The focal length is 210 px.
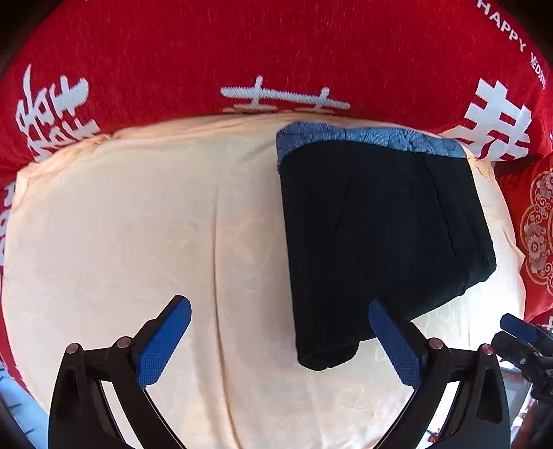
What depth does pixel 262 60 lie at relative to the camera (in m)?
0.159

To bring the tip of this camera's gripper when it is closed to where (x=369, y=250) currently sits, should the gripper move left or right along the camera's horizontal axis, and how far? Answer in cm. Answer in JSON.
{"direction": "right", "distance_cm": 6.9}

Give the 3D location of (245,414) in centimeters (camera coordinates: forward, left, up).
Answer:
(16.7, 3.4, -19.5)

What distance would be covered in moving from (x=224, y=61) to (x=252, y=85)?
0.132ft

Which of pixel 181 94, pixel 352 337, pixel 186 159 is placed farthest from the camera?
pixel 186 159

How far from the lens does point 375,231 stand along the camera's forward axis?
0.153 meters

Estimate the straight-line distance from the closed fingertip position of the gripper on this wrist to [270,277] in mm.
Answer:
81

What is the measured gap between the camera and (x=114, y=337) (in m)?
0.162

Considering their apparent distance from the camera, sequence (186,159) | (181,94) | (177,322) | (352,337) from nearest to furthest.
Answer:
(177,322)
(352,337)
(181,94)
(186,159)

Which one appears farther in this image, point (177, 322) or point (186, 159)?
point (186, 159)

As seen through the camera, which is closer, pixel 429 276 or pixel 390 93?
pixel 429 276

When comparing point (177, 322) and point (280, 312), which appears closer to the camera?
point (177, 322)

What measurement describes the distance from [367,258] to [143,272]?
8.39 inches

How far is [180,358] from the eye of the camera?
0.577 feet

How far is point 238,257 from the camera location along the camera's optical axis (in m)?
0.213

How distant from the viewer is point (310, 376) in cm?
17.5

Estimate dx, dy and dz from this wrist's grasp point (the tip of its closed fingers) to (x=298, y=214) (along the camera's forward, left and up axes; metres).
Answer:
(0.037, -0.016, 0.050)

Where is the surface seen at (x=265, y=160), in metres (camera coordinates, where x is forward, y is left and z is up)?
(0.237, 0.014, 0.085)

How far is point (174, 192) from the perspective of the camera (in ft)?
0.713

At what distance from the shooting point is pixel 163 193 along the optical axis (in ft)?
0.705

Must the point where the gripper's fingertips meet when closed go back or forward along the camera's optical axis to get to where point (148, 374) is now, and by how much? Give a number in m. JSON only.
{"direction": "back", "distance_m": 0.073}

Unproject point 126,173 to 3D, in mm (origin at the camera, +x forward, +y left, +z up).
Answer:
(209, 188, 76)

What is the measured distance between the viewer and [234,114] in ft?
0.767

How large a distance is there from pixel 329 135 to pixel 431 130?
0.775 feet

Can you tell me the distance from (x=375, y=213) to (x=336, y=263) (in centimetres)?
5.3

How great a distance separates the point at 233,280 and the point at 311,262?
0.092m

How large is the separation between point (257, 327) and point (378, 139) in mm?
222
